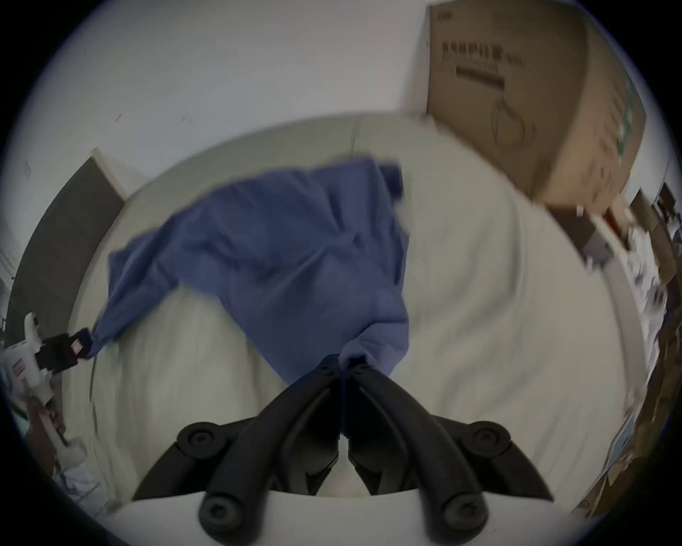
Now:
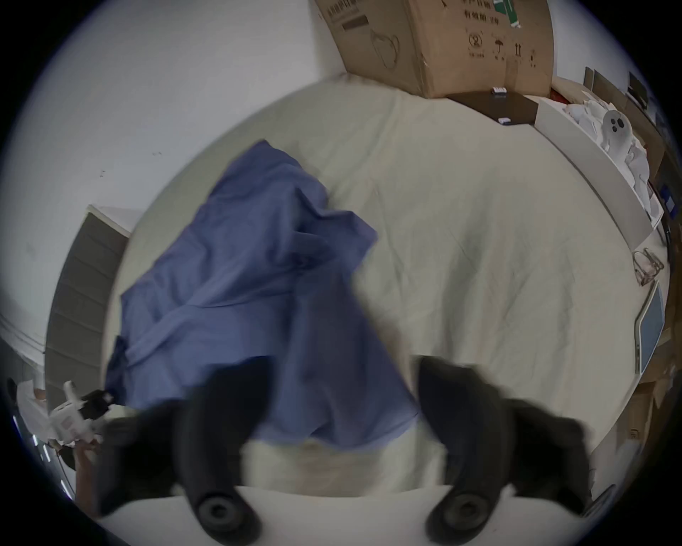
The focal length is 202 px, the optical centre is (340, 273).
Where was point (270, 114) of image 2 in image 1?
[347, 127]
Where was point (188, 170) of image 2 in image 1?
[216, 149]
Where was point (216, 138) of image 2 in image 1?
[260, 123]
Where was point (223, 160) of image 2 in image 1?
[277, 165]
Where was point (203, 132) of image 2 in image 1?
[247, 110]
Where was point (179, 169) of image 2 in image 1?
[203, 141]
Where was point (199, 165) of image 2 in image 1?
[234, 151]
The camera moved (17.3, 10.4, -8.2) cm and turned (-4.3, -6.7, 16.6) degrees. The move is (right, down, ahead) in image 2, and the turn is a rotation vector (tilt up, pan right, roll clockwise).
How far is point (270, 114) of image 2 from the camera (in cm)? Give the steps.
In image 1: (347, 127)
Lens distortion: too large to triangulate
Estimated depth ≈ 47.4 cm
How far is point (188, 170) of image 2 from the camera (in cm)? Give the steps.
In image 1: (216, 149)
Lens distortion: too large to triangulate
Estimated depth ≈ 58.9 cm
